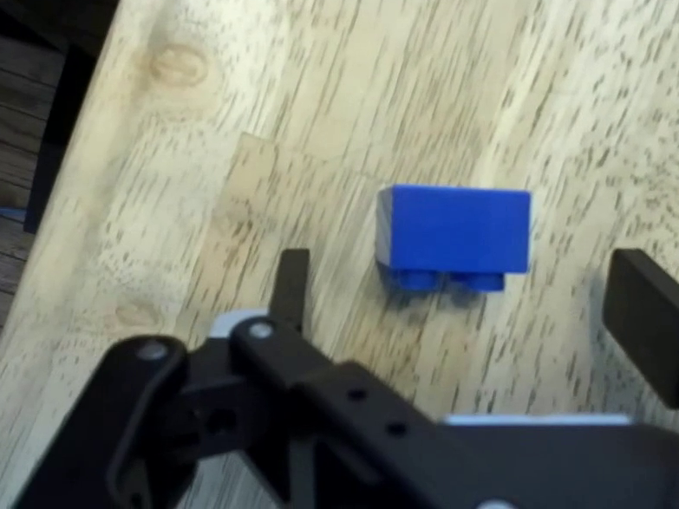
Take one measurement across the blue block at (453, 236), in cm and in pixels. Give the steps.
True size ~ 2.4 cm
Opposite edges: (451, 284), (456, 187)
Size in pixels = sqrt((456 - 451)**2 + (284 - 187)**2) = 97 px
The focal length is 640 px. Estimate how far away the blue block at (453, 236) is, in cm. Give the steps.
Depth = focal length * true size / size in pixels = 640 * 2.4 / 97 = 15.8 cm
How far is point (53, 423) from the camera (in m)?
0.169
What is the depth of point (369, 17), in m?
0.173
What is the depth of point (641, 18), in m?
0.177
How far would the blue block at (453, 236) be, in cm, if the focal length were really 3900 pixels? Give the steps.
Depth = focal length * true size / size in pixels = 3900 * 2.4 / 97 = 96.5 cm
